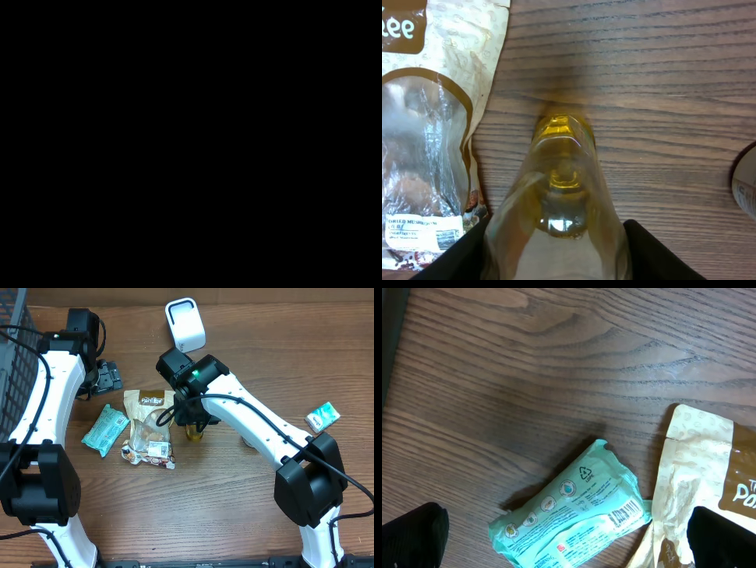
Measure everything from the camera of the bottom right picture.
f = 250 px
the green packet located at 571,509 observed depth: 19.4 centimetres.
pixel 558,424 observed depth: 21.0 centimetres.
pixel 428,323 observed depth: 20.3 centimetres.
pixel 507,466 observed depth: 22.1 centimetres.
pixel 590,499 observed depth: 19.2 centimetres.
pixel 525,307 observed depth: 19.4 centimetres.
